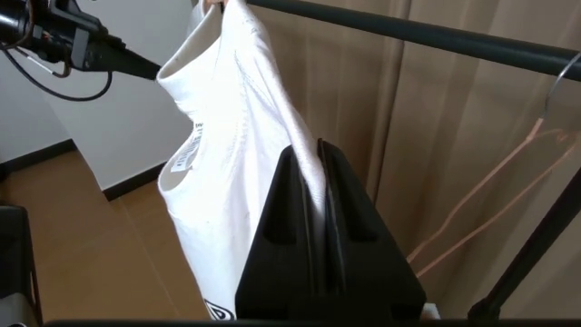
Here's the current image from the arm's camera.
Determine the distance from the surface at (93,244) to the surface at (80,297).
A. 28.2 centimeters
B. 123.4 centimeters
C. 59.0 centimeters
A
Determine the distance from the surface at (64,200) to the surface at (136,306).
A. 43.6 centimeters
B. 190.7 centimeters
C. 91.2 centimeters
C
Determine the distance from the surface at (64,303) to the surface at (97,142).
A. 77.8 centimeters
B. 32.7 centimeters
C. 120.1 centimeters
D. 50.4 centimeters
A
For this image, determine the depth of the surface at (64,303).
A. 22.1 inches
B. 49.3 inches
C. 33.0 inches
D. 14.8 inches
B
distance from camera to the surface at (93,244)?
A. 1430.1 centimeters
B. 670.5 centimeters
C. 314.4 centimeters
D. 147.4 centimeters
D
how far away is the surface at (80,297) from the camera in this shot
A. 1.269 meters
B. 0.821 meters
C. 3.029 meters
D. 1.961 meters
A
